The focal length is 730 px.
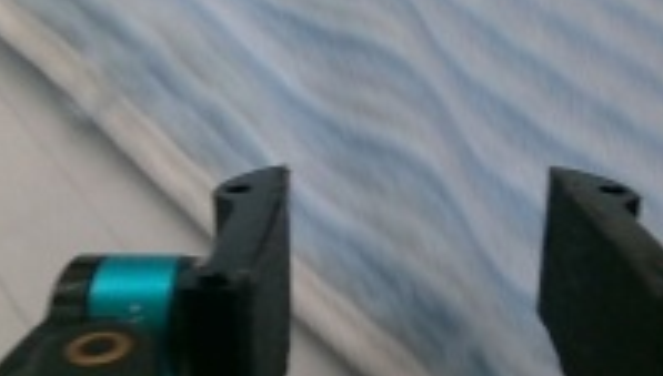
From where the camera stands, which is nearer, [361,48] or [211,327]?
[211,327]

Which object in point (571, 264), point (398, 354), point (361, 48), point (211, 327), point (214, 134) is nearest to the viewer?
point (211, 327)

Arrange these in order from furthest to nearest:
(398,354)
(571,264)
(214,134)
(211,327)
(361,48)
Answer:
(361,48), (214,134), (398,354), (571,264), (211,327)

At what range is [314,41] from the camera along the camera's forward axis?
0.550 feet

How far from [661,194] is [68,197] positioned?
0.399 ft

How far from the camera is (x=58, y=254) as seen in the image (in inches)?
4.97

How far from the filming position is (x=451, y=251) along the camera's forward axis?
5.45 inches

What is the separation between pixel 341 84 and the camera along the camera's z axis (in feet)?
0.526

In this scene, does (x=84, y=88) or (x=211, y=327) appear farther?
(x=84, y=88)

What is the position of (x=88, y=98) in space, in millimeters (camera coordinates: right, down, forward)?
(-49, -18, 149)

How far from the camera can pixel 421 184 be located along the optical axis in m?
0.147

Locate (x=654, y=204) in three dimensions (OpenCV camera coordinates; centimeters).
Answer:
(6.9, 0.4, 15.3)

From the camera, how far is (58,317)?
7.6cm

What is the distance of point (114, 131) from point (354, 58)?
2.21 inches

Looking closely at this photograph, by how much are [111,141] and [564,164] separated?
0.094m

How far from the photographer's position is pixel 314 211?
13.9 centimetres

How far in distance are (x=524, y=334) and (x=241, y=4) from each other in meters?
0.100

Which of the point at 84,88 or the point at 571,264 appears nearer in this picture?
the point at 571,264

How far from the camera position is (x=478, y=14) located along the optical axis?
18.2cm

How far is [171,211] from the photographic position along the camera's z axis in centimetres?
13.5

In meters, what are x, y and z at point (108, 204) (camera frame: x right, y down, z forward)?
(-0.041, 0.003, 0.134)

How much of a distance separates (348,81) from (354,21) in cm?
2.0
